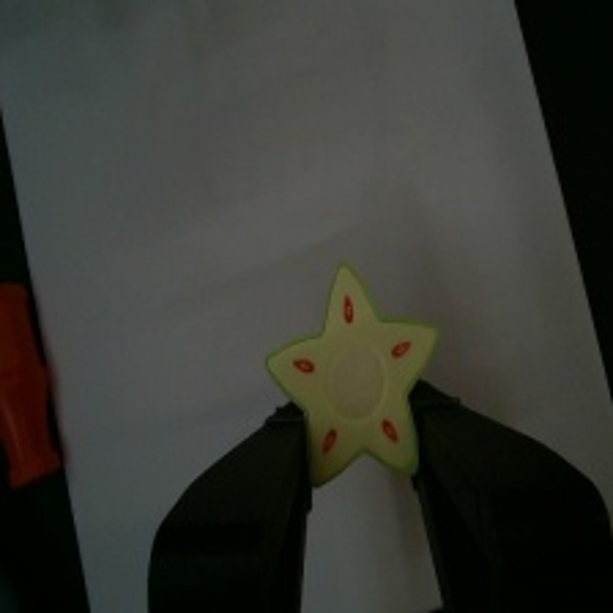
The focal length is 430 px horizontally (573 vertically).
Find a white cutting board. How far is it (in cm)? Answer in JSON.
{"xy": [272, 143], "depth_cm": 22.2}
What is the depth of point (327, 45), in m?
0.220
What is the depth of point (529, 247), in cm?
21.2
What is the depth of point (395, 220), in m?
0.216
